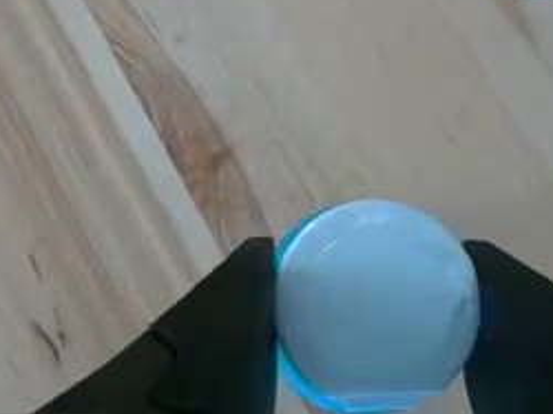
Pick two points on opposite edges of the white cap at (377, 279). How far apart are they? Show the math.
Physical size ≈ 2.7 cm
Endpoints: (377, 200), (377, 412)
Size in the image = 412 − 200 = 212 px
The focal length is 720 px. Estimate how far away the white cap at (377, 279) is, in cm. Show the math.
Depth = focal length × physical size / size in the image = 720 × 2.7 / 212 = 9.2 cm
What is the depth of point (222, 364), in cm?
6.8
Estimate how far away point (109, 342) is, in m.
0.19
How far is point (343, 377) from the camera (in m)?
0.09
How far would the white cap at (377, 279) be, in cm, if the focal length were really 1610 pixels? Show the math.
Depth = focal length × physical size / size in the image = 1610 × 2.7 / 212 = 20.5 cm
